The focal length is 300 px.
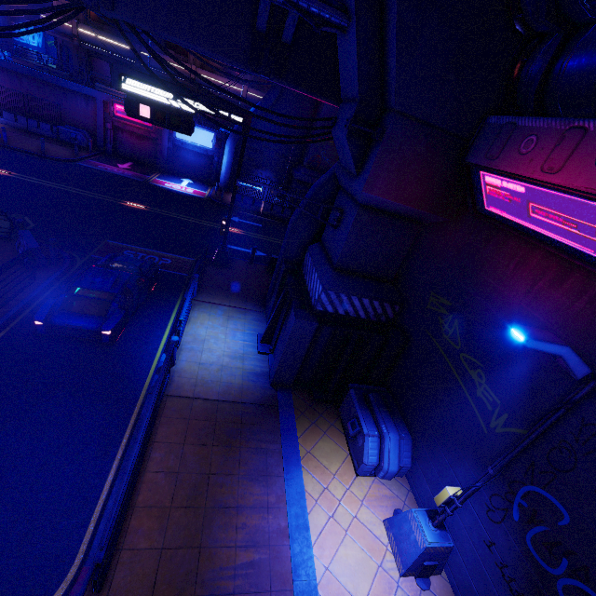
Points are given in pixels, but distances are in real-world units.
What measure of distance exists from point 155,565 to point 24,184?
825 inches

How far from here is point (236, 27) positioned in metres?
9.05

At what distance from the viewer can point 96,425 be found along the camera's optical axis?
734cm

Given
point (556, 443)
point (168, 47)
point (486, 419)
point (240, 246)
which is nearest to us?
point (556, 443)

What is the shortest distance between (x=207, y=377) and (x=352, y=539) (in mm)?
5680

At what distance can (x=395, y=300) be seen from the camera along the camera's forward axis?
9.28 metres

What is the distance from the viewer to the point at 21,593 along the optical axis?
15.8 feet

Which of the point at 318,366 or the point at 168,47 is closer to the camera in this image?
the point at 318,366

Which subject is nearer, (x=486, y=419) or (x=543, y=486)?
(x=543, y=486)

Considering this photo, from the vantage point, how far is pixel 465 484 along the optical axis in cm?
673

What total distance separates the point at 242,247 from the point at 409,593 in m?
17.1

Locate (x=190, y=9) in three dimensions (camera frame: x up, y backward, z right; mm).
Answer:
(8433, -8719, -3147)

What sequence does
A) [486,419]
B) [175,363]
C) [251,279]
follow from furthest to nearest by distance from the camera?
[251,279]
[175,363]
[486,419]

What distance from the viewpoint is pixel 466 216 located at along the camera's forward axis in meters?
8.26

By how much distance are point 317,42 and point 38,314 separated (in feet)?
37.7

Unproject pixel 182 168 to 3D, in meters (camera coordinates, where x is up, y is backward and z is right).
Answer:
(12.87, -29.52, -11.48)

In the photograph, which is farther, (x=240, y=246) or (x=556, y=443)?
(x=240, y=246)

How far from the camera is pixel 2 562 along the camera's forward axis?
16.5 ft

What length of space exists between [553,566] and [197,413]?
7818 mm

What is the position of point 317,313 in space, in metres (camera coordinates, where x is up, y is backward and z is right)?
(-0.47, -9.16, 0.59)

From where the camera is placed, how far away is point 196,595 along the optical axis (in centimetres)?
527

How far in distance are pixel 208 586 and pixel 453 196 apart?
9949mm

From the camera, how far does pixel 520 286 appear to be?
639 cm
